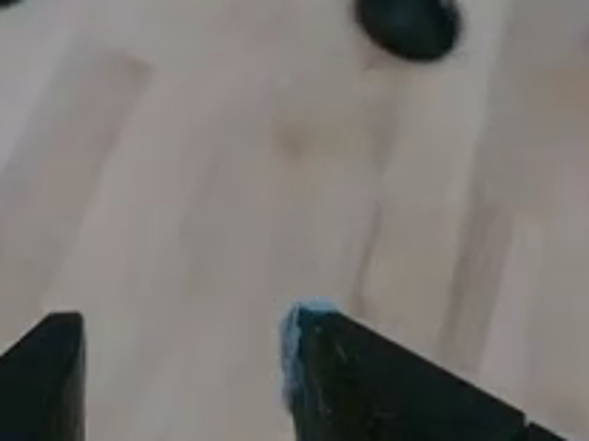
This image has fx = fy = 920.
### Give the depth of the spot at (496, 376) relative to the camera. Report lengths in cm. Reply in plain English.
Looks like 49 cm.

### What distance is the spot at (362, 66) from the camera at, in cm? Reply in plain English.
Depth: 56 cm.

### how far behind the spot at (334, 394), depth-wise, is the spot at (482, 180), in cm? Reply in plain English.
Estimated 46 cm.

